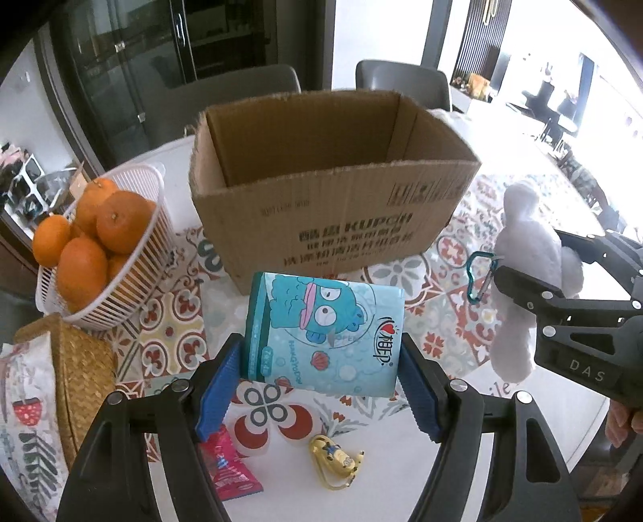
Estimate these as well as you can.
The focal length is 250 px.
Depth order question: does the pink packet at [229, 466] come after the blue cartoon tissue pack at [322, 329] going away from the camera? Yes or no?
Yes
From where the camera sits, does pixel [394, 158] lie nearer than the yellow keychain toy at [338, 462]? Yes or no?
No
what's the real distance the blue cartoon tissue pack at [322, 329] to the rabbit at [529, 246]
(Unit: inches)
Roughly 5.6 in in a straight line.
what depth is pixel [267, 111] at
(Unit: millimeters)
That's 216 mm.
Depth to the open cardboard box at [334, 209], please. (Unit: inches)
It's about 6.9 in away.
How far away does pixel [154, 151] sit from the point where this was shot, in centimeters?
Depth: 41.8 cm.
